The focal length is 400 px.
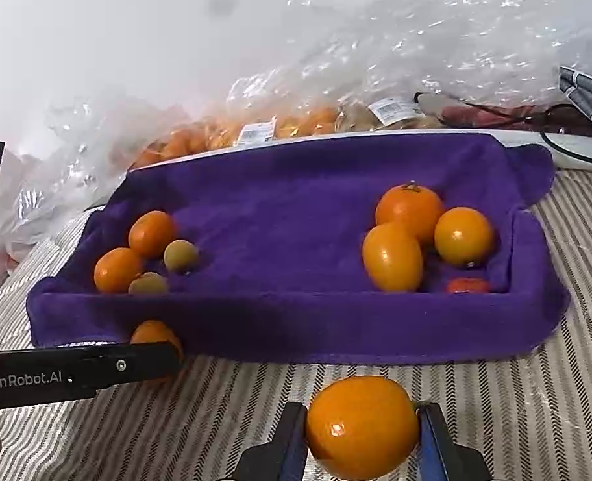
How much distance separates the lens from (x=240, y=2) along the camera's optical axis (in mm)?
467

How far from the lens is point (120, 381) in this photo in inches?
6.49

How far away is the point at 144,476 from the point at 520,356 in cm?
19.5

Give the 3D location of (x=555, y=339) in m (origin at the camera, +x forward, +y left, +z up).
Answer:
(0.165, -0.129, -0.046)

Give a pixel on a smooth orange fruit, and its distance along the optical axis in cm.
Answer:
(361, 430), 9.5 cm

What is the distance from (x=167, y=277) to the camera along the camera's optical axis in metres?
0.290

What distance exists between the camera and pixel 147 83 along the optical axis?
0.554m

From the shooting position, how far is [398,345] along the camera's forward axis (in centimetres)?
17.3

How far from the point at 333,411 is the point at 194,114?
1.739 feet

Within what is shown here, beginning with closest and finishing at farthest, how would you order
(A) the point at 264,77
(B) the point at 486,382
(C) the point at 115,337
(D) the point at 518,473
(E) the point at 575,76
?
(D) the point at 518,473 < (B) the point at 486,382 < (C) the point at 115,337 < (E) the point at 575,76 < (A) the point at 264,77

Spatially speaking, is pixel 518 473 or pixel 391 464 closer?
pixel 391 464

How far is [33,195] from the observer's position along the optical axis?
0.382 metres

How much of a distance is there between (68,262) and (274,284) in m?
0.186

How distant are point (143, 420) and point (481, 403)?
173 mm

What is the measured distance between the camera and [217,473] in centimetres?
15.4

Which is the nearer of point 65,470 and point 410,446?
point 410,446

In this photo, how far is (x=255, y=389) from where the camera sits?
19.1 cm

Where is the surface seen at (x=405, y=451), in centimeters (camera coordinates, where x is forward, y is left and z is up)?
(9.7, -2.9, -5.8)
